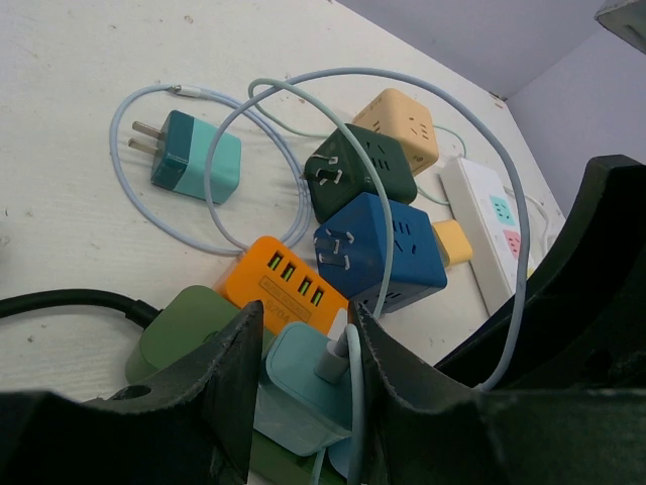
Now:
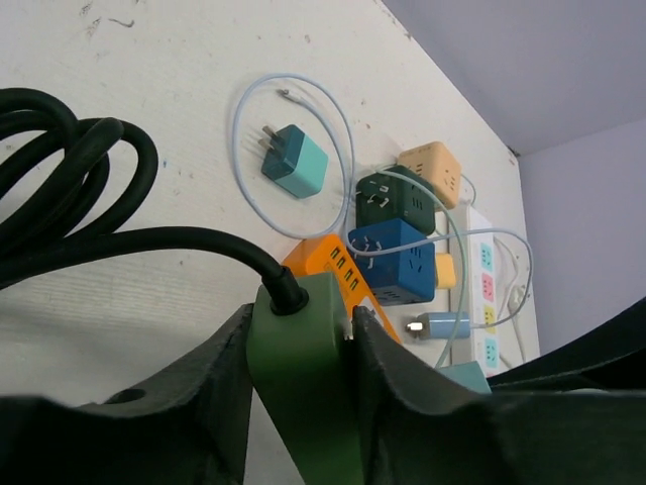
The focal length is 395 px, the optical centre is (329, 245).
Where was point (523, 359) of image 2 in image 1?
hidden
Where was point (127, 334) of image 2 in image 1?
out of view
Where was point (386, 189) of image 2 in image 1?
[335, 160]
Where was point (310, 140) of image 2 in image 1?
[204, 124]
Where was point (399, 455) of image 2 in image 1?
on the gripper
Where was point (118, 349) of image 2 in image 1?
out of view
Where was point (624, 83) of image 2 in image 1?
out of view
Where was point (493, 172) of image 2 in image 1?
[480, 120]
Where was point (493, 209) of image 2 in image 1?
[494, 159]
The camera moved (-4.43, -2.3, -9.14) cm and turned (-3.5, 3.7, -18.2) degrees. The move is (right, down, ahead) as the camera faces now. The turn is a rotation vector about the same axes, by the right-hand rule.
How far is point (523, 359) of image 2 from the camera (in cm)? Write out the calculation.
Same point in image 1: hidden, so can't triangulate
Depth by eye ≈ 65.7 cm
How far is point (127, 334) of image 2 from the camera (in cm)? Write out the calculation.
Same point in image 1: out of view, so can't triangulate
Depth by eye ≈ 21.2 cm
